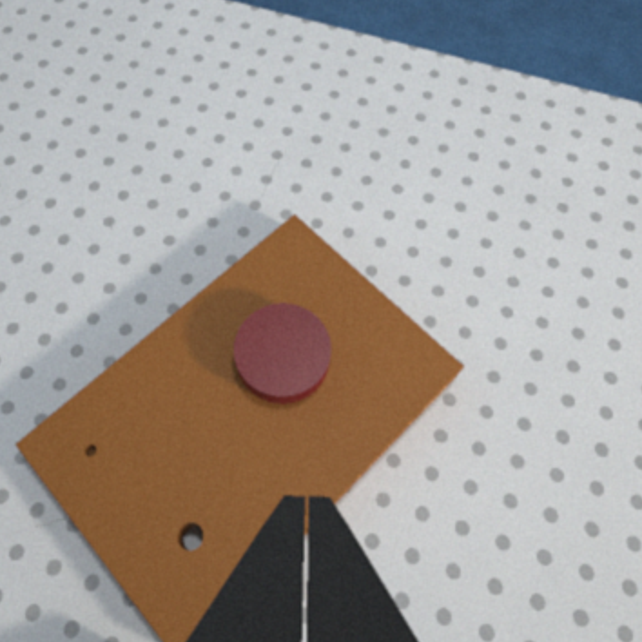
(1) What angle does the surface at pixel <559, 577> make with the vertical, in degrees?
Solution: around 90 degrees
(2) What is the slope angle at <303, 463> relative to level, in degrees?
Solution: around 0 degrees
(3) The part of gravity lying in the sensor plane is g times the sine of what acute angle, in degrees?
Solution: around 22 degrees
